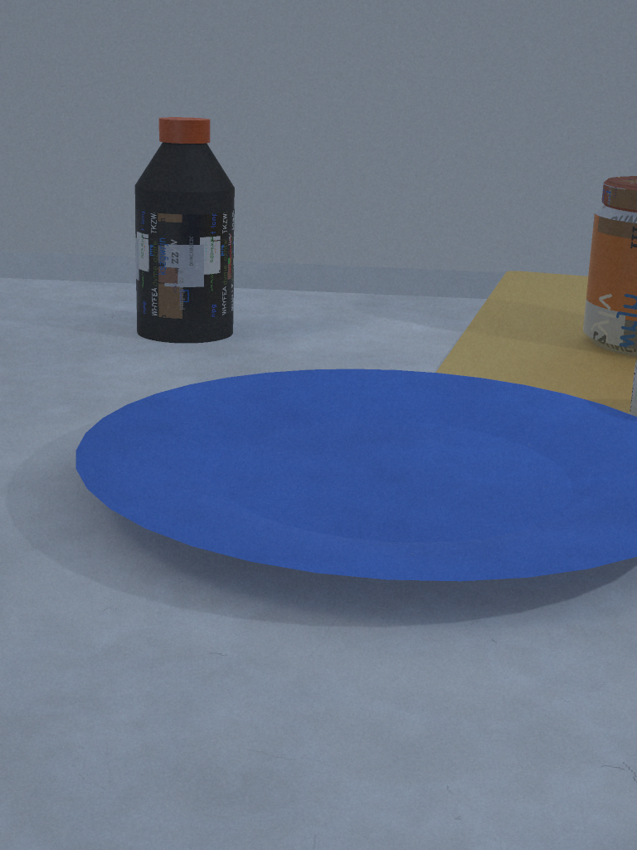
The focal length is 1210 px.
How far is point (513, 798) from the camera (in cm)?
29.0
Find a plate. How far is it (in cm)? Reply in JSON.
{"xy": [375, 473], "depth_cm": 49.2}
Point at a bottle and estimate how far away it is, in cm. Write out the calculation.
Pixel: (184, 239)
Edges: (184, 117), (184, 343)
Span in the image = 343 - 117 = 226 px
Physical span ≈ 13.0 cm
Depth = focal length * physical span / span in the image = 1210 * 13.0 / 226 = 69.6 cm
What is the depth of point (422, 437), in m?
0.540
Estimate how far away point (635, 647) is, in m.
0.365
